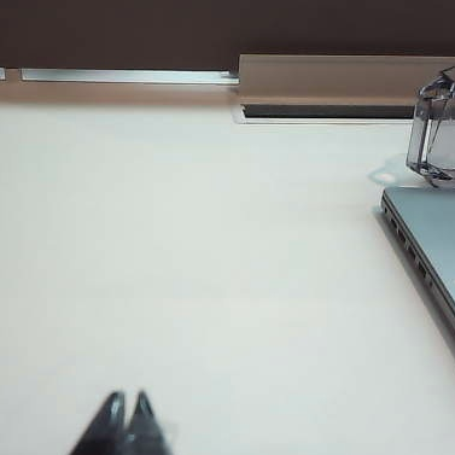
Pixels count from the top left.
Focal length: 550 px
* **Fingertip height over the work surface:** 16 cm
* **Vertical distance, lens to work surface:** 24 cm
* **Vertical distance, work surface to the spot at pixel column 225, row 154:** 0 cm
